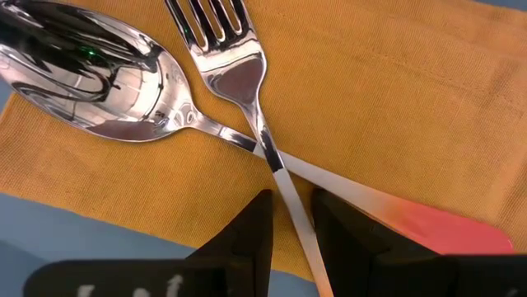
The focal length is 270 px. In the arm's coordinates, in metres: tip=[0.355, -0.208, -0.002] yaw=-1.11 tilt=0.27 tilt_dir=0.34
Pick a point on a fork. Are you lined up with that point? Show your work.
Fork: pixel (240, 82)
Where the gripper would land: (290, 198)
Error right in the image ≈ -0.019 m
Error up in the image ≈ 0.046 m
Image right, in the arm's axes = (cos(yaw), sin(yaw)) = (cos(-1.11), sin(-1.11)) = (0.445, -0.896)
Image up, in the arm's axes = (-sin(yaw), cos(yaw)) = (0.896, 0.445)
Move = error right · image right + error up · image up = -0.019 · (0.445, -0.896) + 0.046 · (0.896, 0.445) = (0.033, 0.037) m
Target = tip + move = (0.355, -0.208) + (0.033, 0.037) = (0.388, -0.171) m
Length of the move = √(0.033² + 0.037²) = 0.050 m
Lined up (within 0.02 m)? 0.050 ≥ 0.02, so no
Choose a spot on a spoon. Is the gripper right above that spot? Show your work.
Spoon: pixel (91, 78)
Where the gripper would land: (290, 198)
Error right in the image ≈ -0.073 m
Error up in the image ≈ 0.047 m
Image right, in the arm's axes = (cos(yaw), sin(yaw)) = (cos(-1.11), sin(-1.11)) = (0.445, -0.896)
Image up, in the arm's axes = (-sin(yaw), cos(yaw)) = (0.896, 0.445)
Move = error right · image right + error up · image up = -0.073 · (0.445, -0.896) + 0.047 · (0.896, 0.445) = (0.010, 0.086) m
Target = tip + move = (0.355, -0.208) + (0.010, 0.086) = (0.365, -0.122) m
Length of the move = √(0.010² + 0.086²) = 0.087 m
Lined up (within 0.02 m)? 0.087 ≥ 0.02, so no
